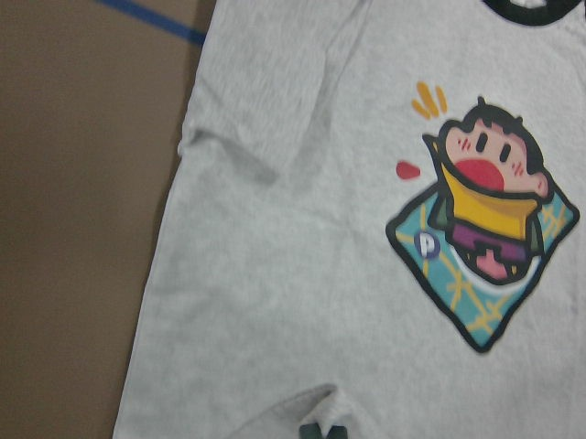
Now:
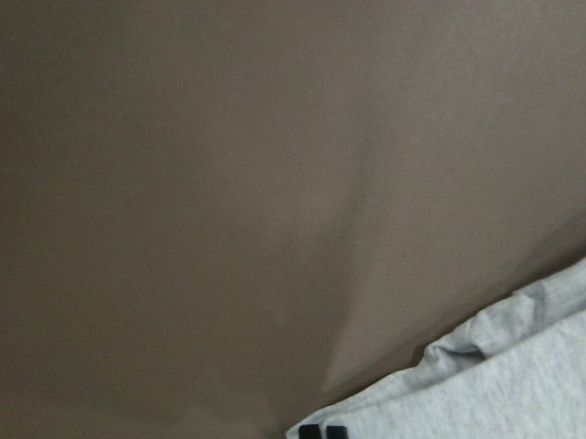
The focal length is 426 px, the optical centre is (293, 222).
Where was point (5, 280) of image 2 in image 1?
out of view
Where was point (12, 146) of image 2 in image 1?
out of view
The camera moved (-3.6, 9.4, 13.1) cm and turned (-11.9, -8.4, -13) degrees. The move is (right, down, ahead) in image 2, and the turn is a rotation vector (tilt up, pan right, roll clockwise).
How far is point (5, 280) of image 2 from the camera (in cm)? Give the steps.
Same point in image 1: out of view, so can't triangulate
Depth ≈ 17.0 cm
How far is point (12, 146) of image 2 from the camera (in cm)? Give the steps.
Same point in image 1: out of view, so can't triangulate
Depth ≈ 16.4 cm
